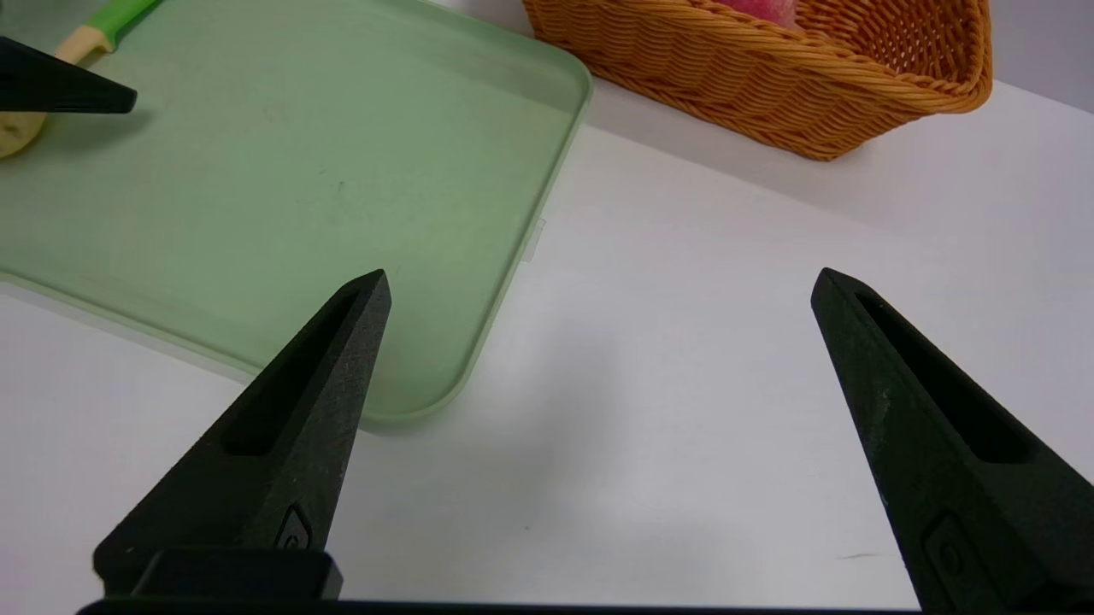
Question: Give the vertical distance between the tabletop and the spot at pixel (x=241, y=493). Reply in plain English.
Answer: Relative to the tabletop, the height of the spot at pixel (x=241, y=493) is 17.9 cm.

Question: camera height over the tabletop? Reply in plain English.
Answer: The camera is 25.2 cm above the tabletop.

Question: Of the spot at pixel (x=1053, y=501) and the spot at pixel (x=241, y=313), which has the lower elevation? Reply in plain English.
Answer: Of the spot at pixel (x=1053, y=501) and the spot at pixel (x=241, y=313), the spot at pixel (x=241, y=313) is lower.

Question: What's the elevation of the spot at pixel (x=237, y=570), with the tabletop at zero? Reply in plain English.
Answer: The spot at pixel (x=237, y=570) is 18.6 cm above the tabletop.

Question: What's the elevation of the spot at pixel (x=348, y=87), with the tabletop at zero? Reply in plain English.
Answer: The spot at pixel (x=348, y=87) is 0.0 cm above the tabletop.

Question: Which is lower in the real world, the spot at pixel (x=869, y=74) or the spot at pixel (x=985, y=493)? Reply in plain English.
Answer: Of the spot at pixel (x=869, y=74) and the spot at pixel (x=985, y=493), the spot at pixel (x=869, y=74) is lower.

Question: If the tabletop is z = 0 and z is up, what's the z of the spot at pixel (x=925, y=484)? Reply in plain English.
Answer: Measured up from the tabletop, the spot at pixel (x=925, y=484) is at 17.8 cm.

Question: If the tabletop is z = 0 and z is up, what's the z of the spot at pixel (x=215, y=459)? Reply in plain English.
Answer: Relative to the tabletop, the height of the spot at pixel (x=215, y=459) is 17.5 cm.

